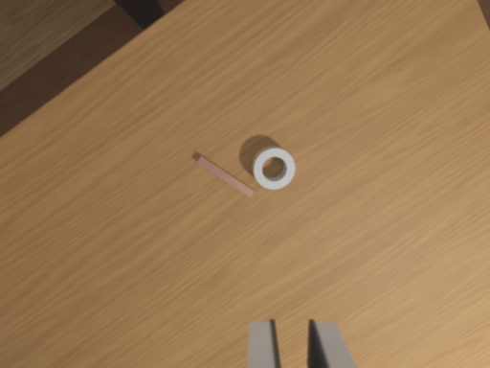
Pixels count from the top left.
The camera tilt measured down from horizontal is 74 deg.
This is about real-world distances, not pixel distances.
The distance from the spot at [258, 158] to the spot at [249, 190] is 5 centimetres.
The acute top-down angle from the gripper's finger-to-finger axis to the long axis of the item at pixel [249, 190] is 35 deg.
